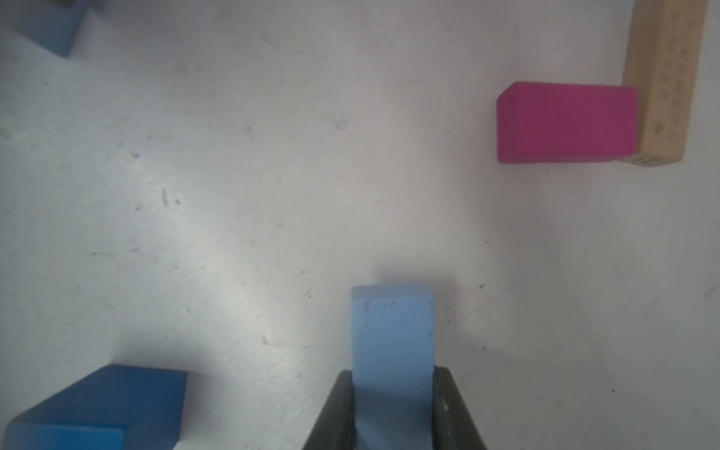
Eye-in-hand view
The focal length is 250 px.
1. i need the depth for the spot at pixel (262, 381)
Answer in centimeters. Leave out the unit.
10.3
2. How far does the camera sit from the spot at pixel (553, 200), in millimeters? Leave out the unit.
114
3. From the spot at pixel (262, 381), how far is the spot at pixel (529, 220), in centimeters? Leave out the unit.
13.1
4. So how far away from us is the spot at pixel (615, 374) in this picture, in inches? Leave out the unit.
4.7
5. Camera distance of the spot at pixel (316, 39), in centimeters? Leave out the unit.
10.0
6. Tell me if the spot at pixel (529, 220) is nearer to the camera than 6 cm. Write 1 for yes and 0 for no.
0
